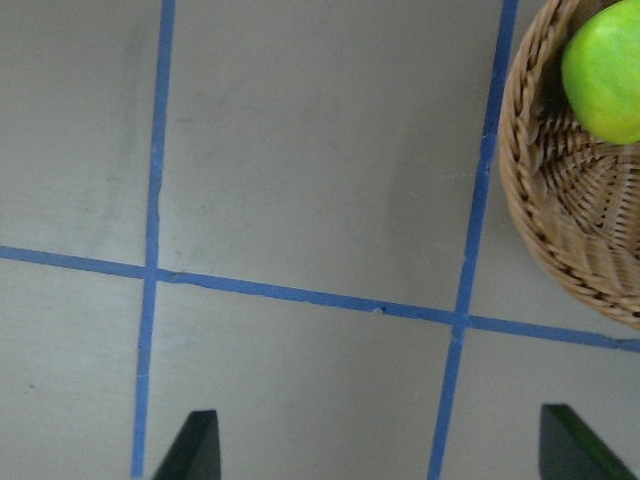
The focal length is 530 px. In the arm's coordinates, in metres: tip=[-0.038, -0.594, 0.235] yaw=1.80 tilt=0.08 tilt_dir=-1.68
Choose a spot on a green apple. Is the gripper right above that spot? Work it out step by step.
Green apple: pixel (631, 59)
Where the gripper would land: (378, 280)
Error right in the image ≈ 0.138 m
Error up in the image ≈ 0.135 m
Image right, in the arm's axes = (cos(yaw), sin(yaw)) = (cos(1.80), sin(1.80)) = (-0.227, 0.974)
Image up, in the arm's axes = (-sin(yaw), cos(yaw)) = (-0.974, -0.227)
Move = error right · image right + error up · image up = 0.138 · (-0.227, 0.974) + 0.135 · (-0.974, -0.227) = (-0.163, 0.104) m
Target = tip + move = (-0.038, -0.594) + (-0.163, 0.104) = (-0.201, -0.490) m
Distance to move = √((-0.163)² + 0.104²) = 0.193 m
Lined up (within 0.02 m)? 0.193 ≥ 0.02, so no
